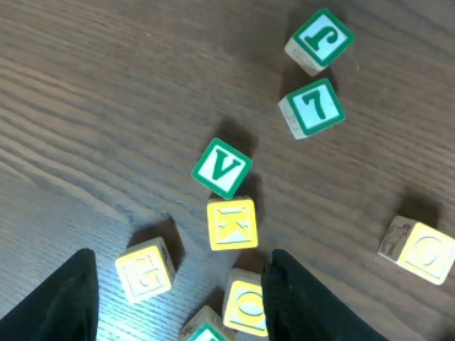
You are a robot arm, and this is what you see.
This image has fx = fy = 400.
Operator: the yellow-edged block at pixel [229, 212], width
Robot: 1.2 in.
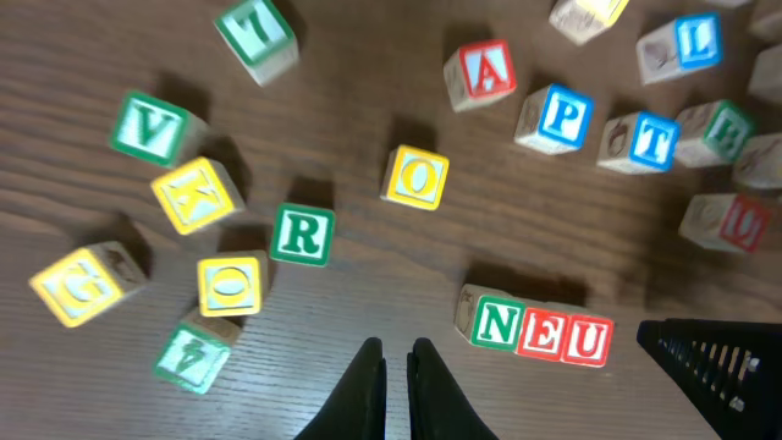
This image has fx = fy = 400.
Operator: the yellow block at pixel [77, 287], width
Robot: 1.2 in.
